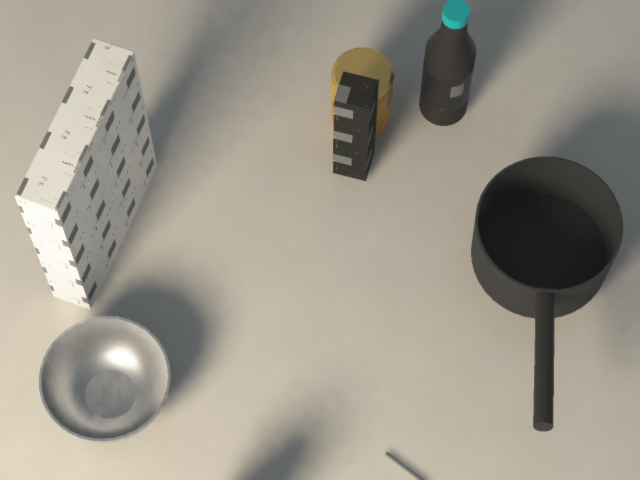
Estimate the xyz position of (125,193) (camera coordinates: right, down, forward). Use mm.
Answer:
(-227, -54, 2049)

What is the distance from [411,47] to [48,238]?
22.44 inches

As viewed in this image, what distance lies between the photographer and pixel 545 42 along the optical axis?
87.29 inches

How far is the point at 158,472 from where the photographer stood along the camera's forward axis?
2.00 meters

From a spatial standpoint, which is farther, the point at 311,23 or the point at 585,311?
the point at 311,23

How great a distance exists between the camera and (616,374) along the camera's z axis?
2.05 m

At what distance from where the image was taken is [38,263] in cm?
210.1

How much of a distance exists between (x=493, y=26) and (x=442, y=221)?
279 millimetres

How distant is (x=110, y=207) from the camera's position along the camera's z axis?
6.583ft

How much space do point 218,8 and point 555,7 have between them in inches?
16.89

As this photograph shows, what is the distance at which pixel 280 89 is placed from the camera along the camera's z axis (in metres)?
2.19

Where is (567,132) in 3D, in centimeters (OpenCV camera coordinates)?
(30.5, -13.3, 216.8)

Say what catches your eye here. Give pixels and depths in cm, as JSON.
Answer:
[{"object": "bottle", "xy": [448, 67], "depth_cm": 203.8}, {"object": "box", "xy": [354, 125], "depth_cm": 201.1}]

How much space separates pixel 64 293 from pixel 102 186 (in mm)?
176

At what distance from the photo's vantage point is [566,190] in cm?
211.0

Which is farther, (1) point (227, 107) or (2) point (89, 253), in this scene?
(1) point (227, 107)

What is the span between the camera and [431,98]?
6.947ft
